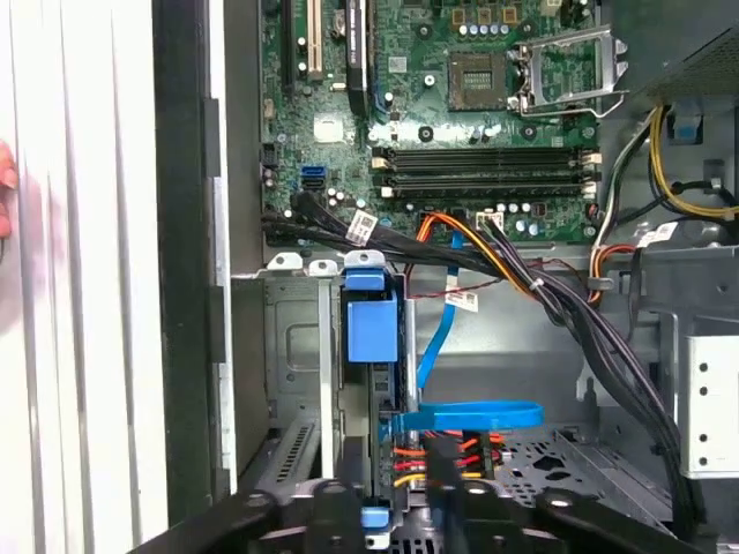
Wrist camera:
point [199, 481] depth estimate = 18.4 centimeters.
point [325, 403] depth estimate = 20.1 centimeters.
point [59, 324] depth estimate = 36.3 centimeters.
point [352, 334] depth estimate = 19.7 centimeters.
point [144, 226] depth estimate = 36.0 centimeters.
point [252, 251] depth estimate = 30.5 centimeters.
